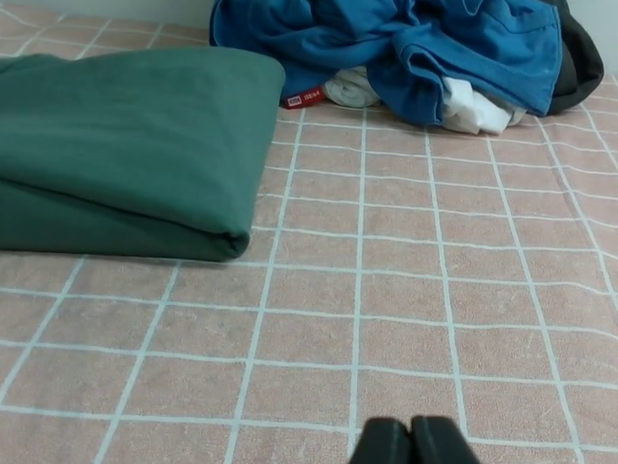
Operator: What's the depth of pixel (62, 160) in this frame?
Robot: It's 0.395 metres away.
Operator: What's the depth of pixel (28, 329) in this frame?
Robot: It's 0.352 metres away.
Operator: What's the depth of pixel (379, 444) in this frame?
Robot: It's 0.101 metres away.
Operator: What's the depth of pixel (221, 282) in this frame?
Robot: It's 0.390 metres away.
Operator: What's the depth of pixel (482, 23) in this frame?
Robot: It's 0.568 metres away.
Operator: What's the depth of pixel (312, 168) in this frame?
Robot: It's 0.510 metres away.
